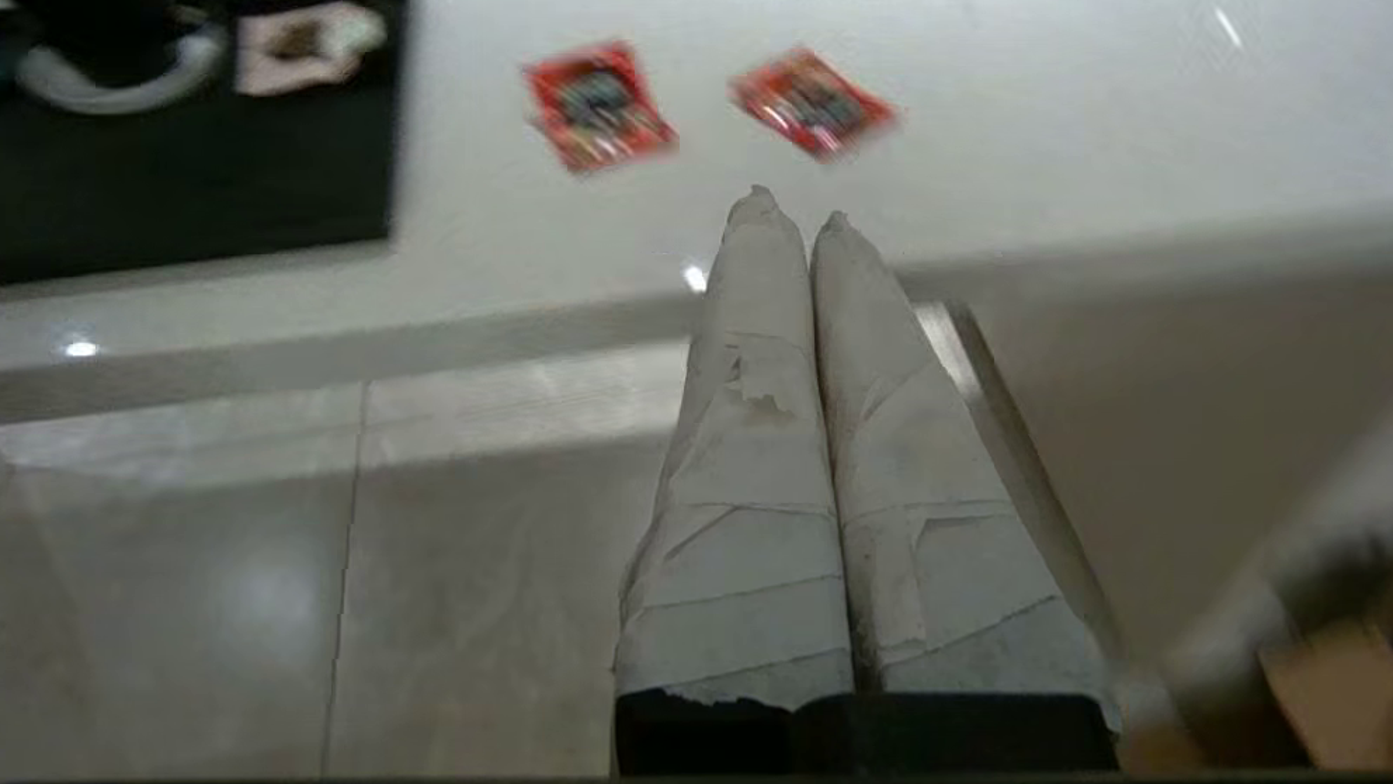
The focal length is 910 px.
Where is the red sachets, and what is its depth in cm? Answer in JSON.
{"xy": [597, 104], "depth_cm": 52.2}
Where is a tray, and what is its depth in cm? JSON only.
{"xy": [106, 198], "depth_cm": 47.1}
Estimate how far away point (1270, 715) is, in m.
1.111
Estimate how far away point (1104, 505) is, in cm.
119.7
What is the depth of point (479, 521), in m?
1.299
